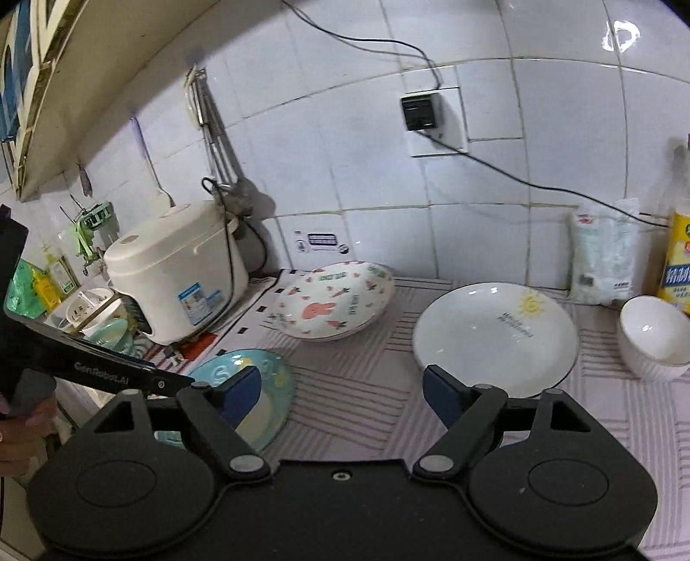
The picture puts the spot at pixel (444, 269) at a depth of 51.3 cm.
The spot at pixel (144, 133) and the spot at pixel (444, 269) sit about 79.7 cm from each other.
The camera sees the spot at pixel (327, 402) at a depth of 36.8 cm.
The spot at pixel (477, 205) sits 42.4 cm from the camera.
Between the spot at pixel (162, 282) and the spot at pixel (144, 133), the one more in the foreground is the spot at pixel (162, 282).
Of the spot at pixel (167, 206) and the spot at pixel (484, 154), the camera is farther from the spot at pixel (167, 206).
